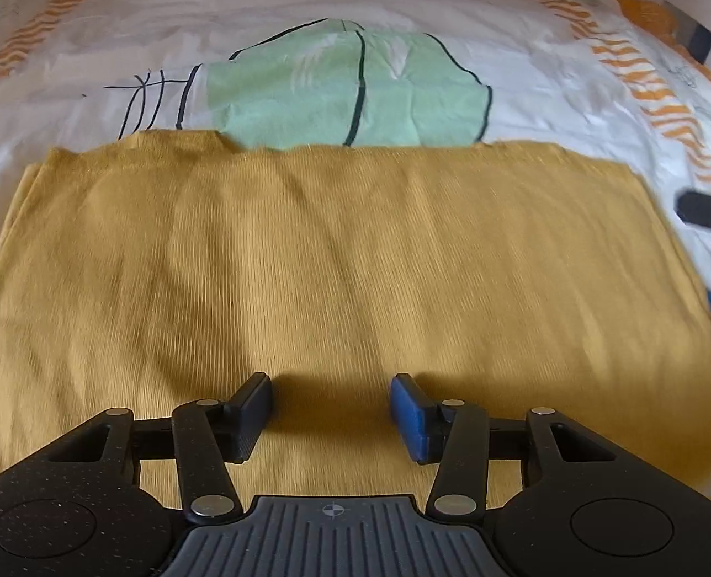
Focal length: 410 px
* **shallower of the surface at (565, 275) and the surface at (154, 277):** The surface at (154, 277)
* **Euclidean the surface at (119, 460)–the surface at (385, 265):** 14 centimeters
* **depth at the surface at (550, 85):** 33 centimeters
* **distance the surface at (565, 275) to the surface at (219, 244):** 17 centimeters
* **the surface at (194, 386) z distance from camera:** 15 centimeters
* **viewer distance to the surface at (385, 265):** 18 centimeters
